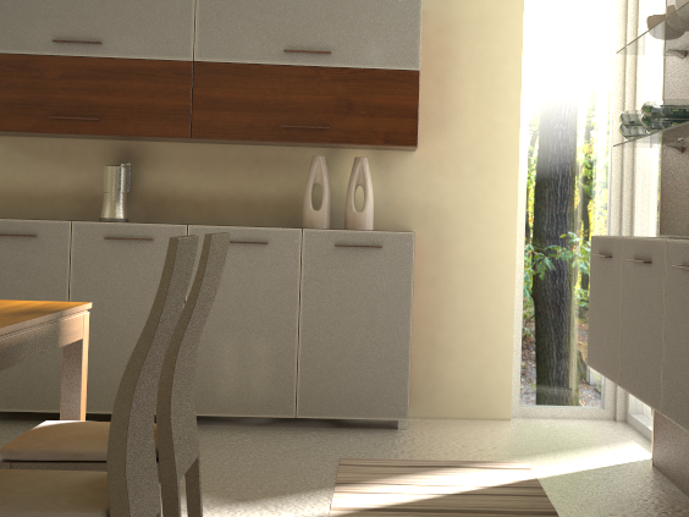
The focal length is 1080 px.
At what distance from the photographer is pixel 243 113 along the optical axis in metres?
5.57

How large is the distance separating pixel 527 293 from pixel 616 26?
1588 millimetres

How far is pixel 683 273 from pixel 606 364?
112 centimetres

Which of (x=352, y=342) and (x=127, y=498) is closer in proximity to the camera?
(x=127, y=498)

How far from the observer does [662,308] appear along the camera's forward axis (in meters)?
3.46

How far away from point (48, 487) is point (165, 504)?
0.50 metres

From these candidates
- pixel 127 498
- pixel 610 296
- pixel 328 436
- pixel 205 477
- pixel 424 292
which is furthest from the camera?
pixel 424 292

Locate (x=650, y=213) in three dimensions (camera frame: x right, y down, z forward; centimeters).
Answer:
(161, -24, 558)

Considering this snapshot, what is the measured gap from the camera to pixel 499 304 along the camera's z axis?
19.4ft

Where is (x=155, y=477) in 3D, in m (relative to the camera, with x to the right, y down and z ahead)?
(-0.42, 0.49, 2.53)

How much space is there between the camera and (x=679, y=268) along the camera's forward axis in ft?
10.4

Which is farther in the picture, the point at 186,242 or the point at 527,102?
the point at 527,102

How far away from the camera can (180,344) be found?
2.78 m

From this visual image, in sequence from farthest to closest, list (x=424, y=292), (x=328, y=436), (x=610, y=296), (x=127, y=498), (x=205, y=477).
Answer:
(x=424, y=292), (x=328, y=436), (x=205, y=477), (x=610, y=296), (x=127, y=498)

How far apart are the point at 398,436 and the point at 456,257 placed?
1068 millimetres

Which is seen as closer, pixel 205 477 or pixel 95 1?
pixel 205 477

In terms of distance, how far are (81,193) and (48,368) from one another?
955 mm

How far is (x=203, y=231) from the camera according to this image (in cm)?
560

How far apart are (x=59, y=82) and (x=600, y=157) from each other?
292 cm

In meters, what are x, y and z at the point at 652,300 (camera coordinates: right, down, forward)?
(1.04, 0.14, 3.59)

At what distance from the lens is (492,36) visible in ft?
19.2

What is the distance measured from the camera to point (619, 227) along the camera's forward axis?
5.97 metres

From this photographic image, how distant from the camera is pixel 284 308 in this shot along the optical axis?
5599mm
